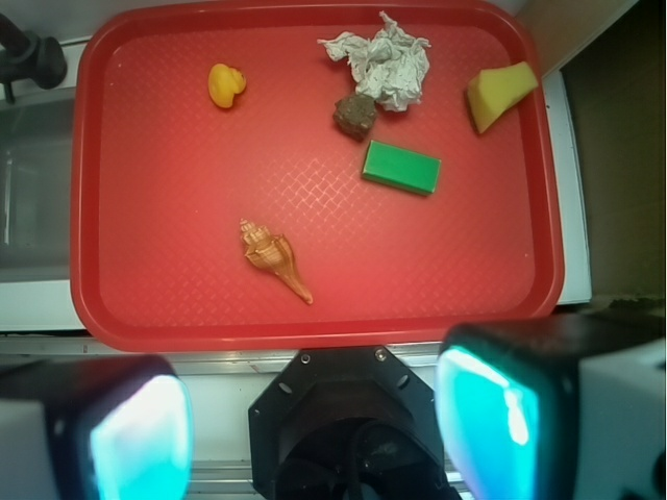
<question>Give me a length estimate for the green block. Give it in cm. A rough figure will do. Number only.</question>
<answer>6</answer>
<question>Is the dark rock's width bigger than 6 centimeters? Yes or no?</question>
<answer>no</answer>
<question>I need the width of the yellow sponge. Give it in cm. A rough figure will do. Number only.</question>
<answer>4</answer>
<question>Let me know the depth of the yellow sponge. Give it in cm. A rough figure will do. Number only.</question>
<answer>27</answer>
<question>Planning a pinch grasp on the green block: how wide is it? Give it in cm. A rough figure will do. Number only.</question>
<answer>3</answer>
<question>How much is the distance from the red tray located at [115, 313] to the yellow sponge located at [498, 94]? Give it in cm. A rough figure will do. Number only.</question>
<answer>37</answer>
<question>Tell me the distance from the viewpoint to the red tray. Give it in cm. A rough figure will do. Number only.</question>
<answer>28</answer>
